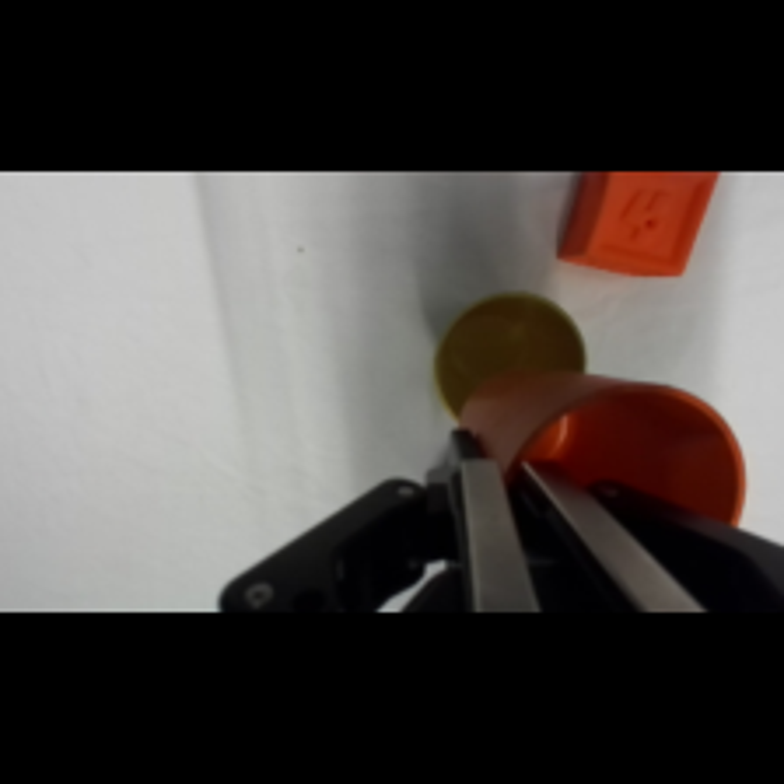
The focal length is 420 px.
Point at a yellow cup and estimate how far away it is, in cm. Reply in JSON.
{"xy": [509, 351], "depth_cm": 22.0}
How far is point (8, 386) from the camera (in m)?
0.336
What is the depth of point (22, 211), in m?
0.302
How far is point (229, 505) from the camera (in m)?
0.346
